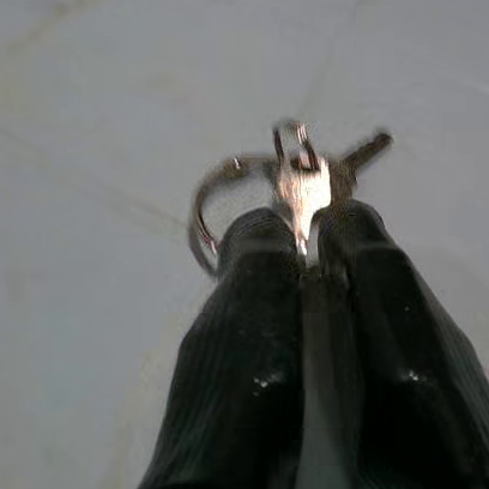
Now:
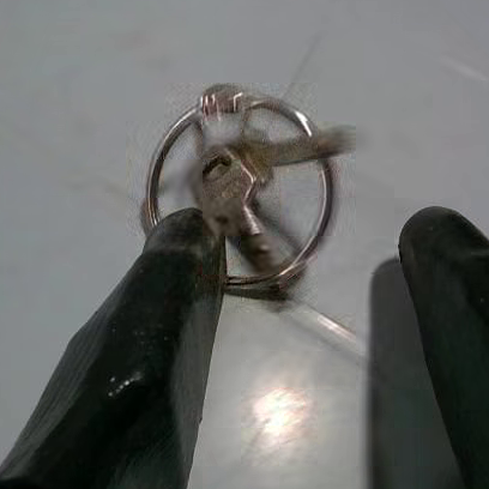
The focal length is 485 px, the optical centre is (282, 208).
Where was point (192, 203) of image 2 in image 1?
[266, 206]
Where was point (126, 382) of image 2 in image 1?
on the gripper
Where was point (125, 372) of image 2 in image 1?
on the gripper
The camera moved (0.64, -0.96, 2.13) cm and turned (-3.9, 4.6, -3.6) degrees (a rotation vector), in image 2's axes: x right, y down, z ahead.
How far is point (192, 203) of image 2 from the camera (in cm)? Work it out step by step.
Same point in image 1: (266, 206)
Lens distortion: small
Corrected for the turn = (266, 206) rotated by (3.9, -4.6, 3.6) degrees = (228, 171)
Shift in x = 228 − 192 = 36 px
Pixels from centre = 228 − 282 = -54 px
Depth = (focal length × move right − pixels from centre × move ahead) ÷ shift = (485 × 0.64 − (-54) × 2.13) ÷ 36 = (310.4 − (-115.02)) ÷ 36 = 425.42 ÷ 36 = 11.8 cm
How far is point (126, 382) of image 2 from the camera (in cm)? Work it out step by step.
Same point in image 1: it moves with the camera, so can't triangulate
Depth by eye ≈ 5.7 cm
